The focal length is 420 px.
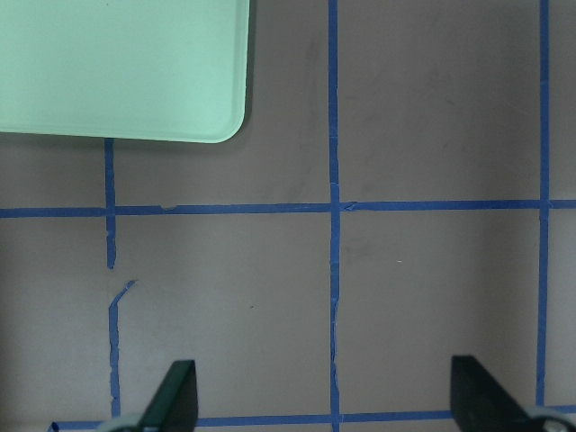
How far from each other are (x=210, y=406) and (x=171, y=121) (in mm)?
316

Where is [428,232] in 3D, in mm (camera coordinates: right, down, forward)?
(156, 17, 467)

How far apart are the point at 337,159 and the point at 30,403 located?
1.418 feet

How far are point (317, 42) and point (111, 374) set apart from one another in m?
0.430

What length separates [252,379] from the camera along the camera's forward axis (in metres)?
0.465

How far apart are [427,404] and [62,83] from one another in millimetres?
535

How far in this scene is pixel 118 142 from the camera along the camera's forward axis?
0.454 metres

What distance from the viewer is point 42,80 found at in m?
0.445

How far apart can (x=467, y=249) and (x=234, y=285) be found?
0.264 metres

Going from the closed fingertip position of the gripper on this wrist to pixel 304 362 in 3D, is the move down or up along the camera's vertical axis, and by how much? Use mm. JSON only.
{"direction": "down", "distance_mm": 104}

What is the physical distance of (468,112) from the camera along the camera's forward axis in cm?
46.5

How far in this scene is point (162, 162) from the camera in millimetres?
456

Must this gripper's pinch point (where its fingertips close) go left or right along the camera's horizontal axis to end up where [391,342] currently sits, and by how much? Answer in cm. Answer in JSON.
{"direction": "right", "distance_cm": 10.2}

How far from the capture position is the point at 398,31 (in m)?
0.459

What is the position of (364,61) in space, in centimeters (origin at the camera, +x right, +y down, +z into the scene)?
(8.2, -17.2, 45.9)

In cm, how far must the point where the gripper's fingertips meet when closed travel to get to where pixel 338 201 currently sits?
31.5

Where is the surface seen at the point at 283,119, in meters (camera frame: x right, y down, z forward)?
(-0.007, -0.108, 0.458)

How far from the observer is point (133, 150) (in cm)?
45.4

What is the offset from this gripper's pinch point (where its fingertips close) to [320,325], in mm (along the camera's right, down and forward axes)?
(23, 62, 305)

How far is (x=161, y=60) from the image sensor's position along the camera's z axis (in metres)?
0.450

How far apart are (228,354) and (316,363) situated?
0.099 metres

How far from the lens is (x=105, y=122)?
451 millimetres
